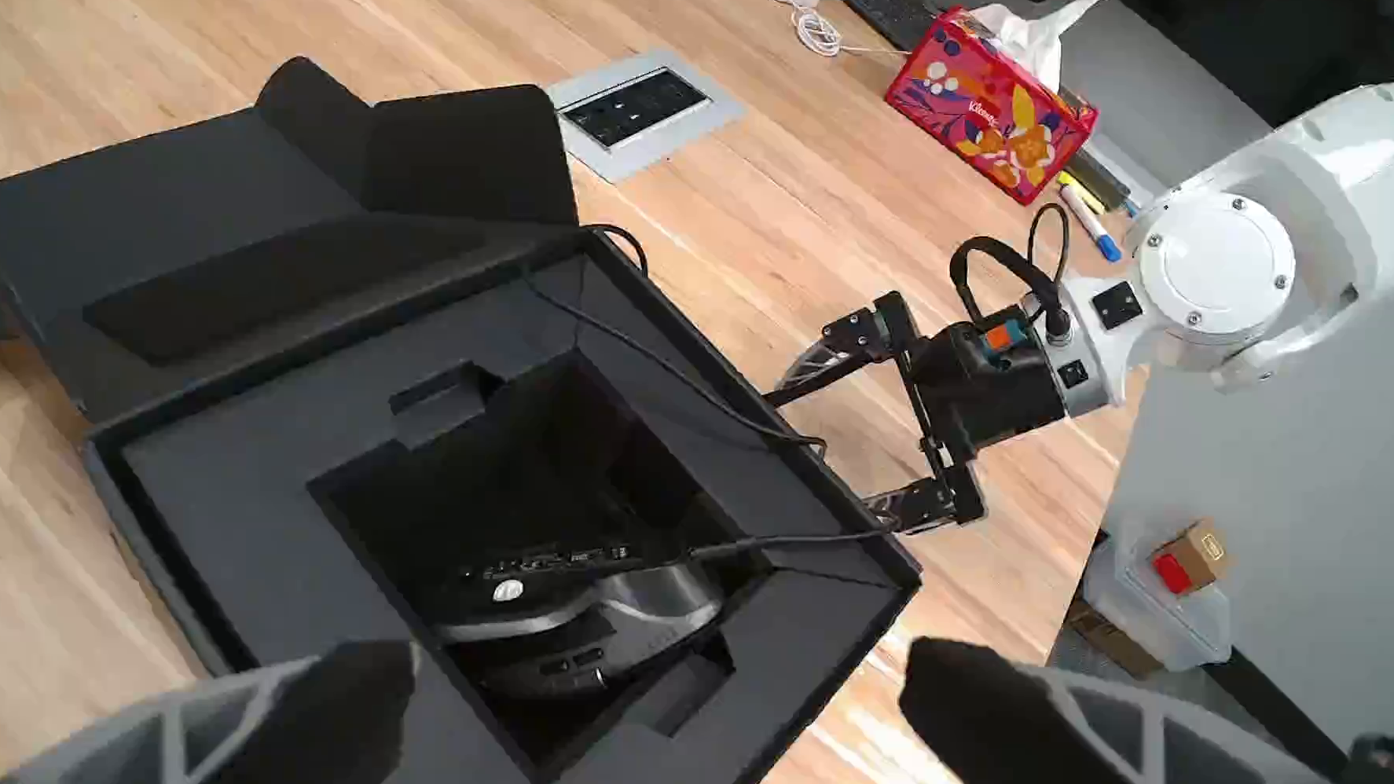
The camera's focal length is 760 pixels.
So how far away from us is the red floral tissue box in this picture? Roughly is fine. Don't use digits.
thirty-five inches

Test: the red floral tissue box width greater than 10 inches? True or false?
false

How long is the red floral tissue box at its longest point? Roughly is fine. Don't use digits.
nine inches

